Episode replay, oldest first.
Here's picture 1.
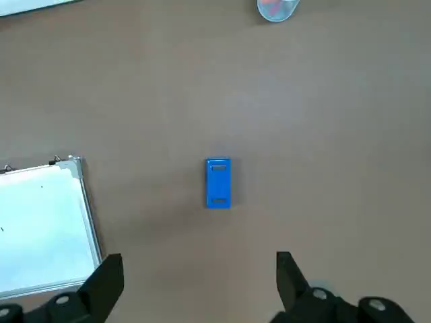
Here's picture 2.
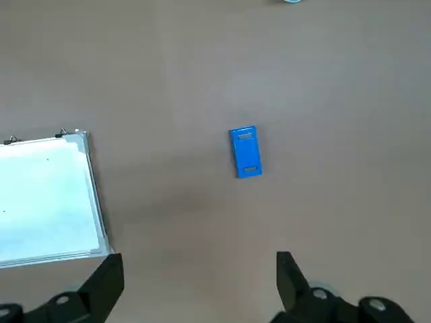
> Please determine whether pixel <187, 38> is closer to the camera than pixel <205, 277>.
yes
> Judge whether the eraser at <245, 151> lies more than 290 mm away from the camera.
yes
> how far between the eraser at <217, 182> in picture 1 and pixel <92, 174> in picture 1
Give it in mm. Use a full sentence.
A string stretched from the eraser at <217, 182> in picture 1 to pixel <92, 174> in picture 1 would measure 288 mm.
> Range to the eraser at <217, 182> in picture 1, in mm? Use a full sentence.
By my estimate, the eraser at <217, 182> in picture 1 is 558 mm from the camera.
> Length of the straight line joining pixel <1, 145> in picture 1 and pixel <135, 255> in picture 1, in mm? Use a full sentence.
The actual distance between pixel <1, 145> in picture 1 and pixel <135, 255> in picture 1 is close to 399 mm.
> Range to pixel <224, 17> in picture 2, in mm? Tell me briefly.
Pixel <224, 17> in picture 2 sits 549 mm from the camera.
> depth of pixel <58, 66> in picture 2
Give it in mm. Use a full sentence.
Along the camera's viewing axis, pixel <58, 66> in picture 2 is 567 mm out.
